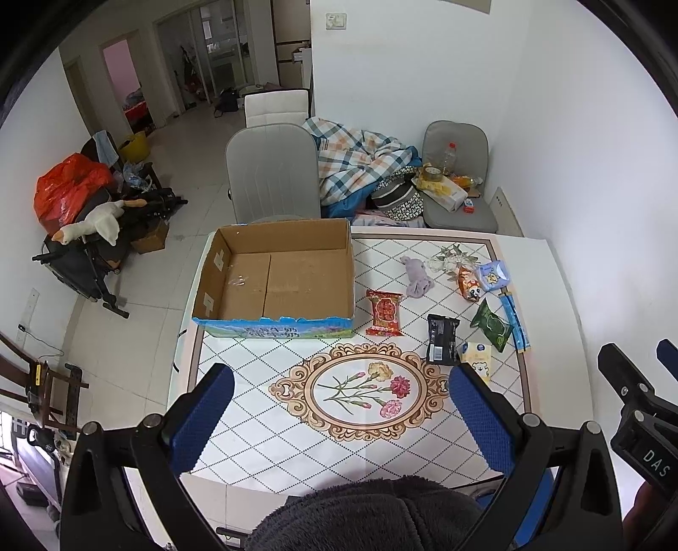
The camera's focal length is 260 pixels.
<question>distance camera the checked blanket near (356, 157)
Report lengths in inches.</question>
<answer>That's 43.5 inches.</answer>
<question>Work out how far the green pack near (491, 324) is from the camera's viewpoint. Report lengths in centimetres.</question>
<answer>I'd estimate 52.4 centimetres.</answer>
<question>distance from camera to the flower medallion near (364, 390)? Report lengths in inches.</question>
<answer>Depth: 19.7 inches.</answer>
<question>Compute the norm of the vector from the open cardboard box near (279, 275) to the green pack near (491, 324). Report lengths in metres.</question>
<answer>0.520 metres</answer>
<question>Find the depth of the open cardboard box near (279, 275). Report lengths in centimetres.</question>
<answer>The open cardboard box near (279, 275) sits about 62.6 centimetres away.</answer>
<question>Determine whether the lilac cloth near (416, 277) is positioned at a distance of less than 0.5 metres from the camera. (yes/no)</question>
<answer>no</answer>
